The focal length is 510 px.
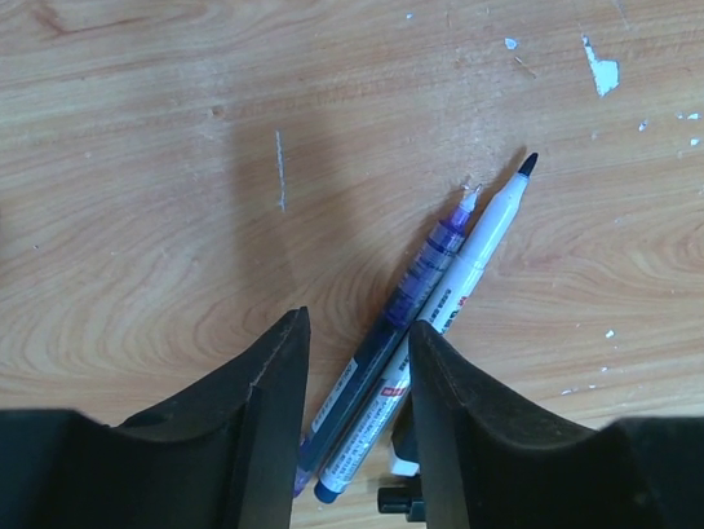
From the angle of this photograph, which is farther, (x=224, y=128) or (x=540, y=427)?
(x=224, y=128)

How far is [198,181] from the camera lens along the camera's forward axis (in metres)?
0.14

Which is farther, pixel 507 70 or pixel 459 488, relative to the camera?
pixel 507 70

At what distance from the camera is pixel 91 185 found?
0.14 m

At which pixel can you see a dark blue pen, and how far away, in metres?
[384,321], 0.155 metres

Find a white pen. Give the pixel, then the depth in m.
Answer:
(455,285), 0.150 m

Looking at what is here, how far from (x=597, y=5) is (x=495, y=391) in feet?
0.35

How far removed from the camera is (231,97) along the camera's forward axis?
5.23 inches

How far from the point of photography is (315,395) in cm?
17.1

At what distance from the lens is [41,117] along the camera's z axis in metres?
0.13

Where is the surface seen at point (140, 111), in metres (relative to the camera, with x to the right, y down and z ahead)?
(-0.056, -0.040, 0.132)

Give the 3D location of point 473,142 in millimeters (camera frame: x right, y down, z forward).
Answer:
(35, -35, 142)

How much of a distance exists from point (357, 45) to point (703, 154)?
109 millimetres

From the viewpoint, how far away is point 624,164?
0.15 meters

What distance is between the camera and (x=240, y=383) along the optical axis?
9.2 cm

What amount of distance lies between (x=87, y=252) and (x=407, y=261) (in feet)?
0.31

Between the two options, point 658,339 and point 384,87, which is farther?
point 658,339

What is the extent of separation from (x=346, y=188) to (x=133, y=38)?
66 millimetres

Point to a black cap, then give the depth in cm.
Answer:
(393, 499), 18.0 cm

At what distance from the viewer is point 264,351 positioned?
0.362 ft
